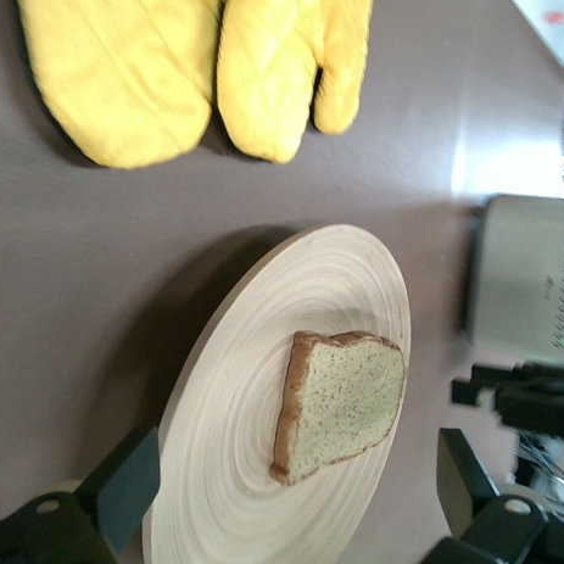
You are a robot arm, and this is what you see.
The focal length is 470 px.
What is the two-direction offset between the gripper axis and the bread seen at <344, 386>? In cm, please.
right: 2.3, down: 4.8
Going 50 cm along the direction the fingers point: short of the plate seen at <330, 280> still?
No.
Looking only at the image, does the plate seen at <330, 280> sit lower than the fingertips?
No.
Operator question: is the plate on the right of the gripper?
Yes.
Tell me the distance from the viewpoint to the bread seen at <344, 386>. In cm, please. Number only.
39.0
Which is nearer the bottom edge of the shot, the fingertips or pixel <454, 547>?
Pixel <454, 547>.
